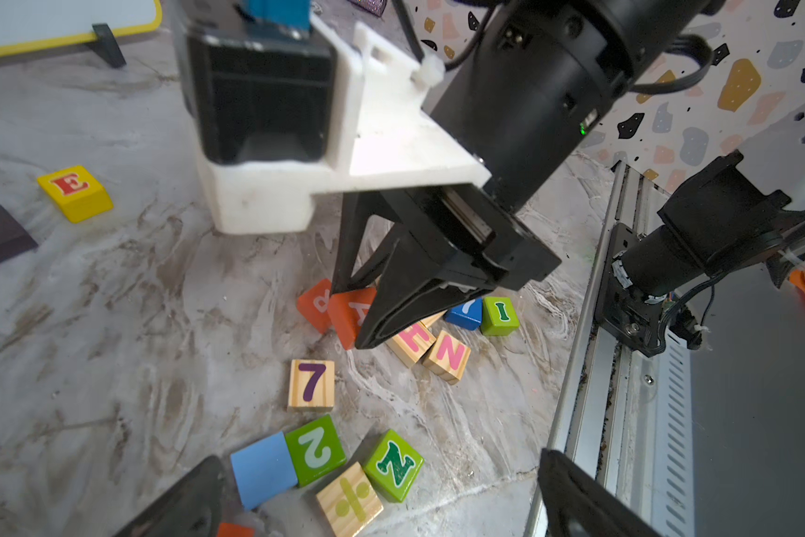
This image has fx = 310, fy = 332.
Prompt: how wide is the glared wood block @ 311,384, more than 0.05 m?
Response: No.

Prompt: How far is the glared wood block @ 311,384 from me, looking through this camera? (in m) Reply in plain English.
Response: It's roughly 0.210 m from the lens.

